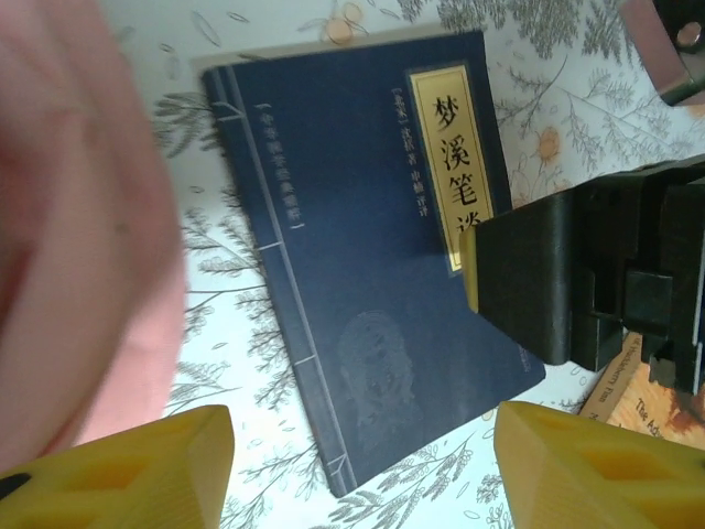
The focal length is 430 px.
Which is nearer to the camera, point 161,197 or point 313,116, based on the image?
point 161,197

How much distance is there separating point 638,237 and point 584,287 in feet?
0.075

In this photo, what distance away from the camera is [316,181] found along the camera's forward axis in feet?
0.569

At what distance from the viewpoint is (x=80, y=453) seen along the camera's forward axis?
0.070 meters

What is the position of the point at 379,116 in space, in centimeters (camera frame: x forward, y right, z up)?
(18.3, 1.0, 6.4)

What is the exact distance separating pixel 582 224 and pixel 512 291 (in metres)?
0.033

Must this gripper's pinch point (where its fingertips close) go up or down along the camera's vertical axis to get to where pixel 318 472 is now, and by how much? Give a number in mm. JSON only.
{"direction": "down", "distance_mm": 59}

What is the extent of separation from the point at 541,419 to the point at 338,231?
11.6 centimetres

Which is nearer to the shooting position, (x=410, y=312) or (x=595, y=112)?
(x=410, y=312)

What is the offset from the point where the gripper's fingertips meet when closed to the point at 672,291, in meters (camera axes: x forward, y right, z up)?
(0.019, 0.082, 0.027)

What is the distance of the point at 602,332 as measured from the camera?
136 mm

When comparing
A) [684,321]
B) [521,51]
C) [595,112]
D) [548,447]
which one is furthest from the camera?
[595,112]

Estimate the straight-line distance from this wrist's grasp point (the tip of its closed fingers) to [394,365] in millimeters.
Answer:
105

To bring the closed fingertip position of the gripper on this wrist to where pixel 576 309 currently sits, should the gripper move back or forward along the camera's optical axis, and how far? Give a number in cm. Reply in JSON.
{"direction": "forward", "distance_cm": 4.6}

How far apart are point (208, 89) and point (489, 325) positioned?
0.547ft

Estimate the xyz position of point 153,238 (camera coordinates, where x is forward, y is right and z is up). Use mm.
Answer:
(144, -68, 9)

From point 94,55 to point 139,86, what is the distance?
0.050ft

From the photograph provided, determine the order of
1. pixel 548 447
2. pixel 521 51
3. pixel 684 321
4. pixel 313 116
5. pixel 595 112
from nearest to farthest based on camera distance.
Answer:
pixel 548 447 < pixel 684 321 < pixel 313 116 < pixel 521 51 < pixel 595 112

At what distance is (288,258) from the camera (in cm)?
17.1

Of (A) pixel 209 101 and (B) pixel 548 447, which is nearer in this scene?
(B) pixel 548 447

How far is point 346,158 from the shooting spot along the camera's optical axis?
0.178m

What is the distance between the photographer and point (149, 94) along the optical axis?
0.150 m

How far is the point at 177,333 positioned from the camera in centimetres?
15.2

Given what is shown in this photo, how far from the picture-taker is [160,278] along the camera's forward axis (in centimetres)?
14.6

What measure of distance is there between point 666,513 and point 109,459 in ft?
0.279

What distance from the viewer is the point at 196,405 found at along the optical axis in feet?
0.543

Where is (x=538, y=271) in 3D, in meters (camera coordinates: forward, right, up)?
(0.142, 0.060, -0.002)
